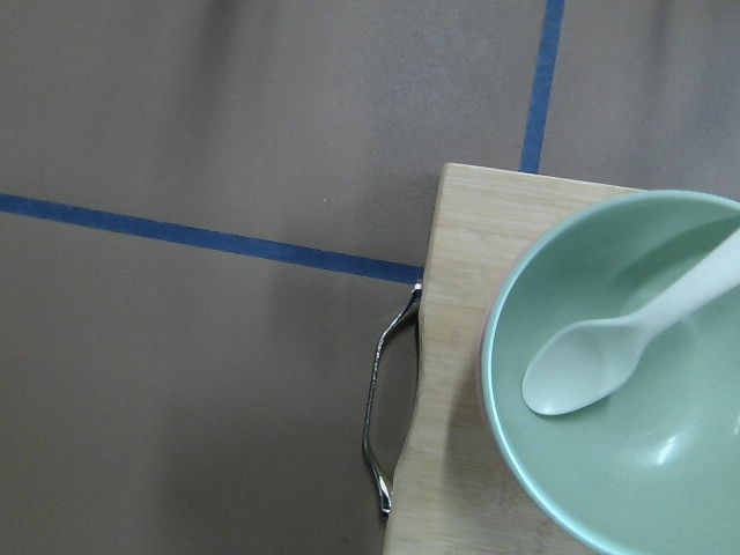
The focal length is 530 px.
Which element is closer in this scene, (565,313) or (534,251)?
(534,251)

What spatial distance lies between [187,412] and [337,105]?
0.183m

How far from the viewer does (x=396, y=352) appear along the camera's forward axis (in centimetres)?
28.0

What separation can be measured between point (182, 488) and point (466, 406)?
15.1cm

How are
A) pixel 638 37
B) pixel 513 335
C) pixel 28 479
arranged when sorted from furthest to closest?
1. pixel 638 37
2. pixel 28 479
3. pixel 513 335

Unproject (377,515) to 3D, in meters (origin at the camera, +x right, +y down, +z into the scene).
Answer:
(0.003, 0.121, 0.270)

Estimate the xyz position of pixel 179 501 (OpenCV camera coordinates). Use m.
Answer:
(-0.098, 0.116, 0.274)

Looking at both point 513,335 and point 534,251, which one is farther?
point 513,335

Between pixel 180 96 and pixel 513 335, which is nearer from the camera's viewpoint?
pixel 513 335

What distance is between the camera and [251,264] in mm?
287

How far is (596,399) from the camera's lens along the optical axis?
0.229 m

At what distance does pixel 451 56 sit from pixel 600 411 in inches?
7.93

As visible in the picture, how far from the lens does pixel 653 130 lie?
292 mm

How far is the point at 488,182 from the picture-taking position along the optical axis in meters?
0.274

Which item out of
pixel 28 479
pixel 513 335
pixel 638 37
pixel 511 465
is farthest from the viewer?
pixel 638 37

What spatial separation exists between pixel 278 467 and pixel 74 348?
0.125 meters

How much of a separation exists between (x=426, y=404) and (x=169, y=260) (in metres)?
0.155

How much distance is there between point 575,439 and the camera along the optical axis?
233mm

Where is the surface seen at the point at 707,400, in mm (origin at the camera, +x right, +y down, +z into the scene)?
(145, 54, 230)

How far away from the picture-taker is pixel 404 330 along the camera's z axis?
11.08 inches

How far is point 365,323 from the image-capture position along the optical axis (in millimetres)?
282

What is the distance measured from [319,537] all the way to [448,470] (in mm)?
75

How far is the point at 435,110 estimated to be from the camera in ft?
0.969
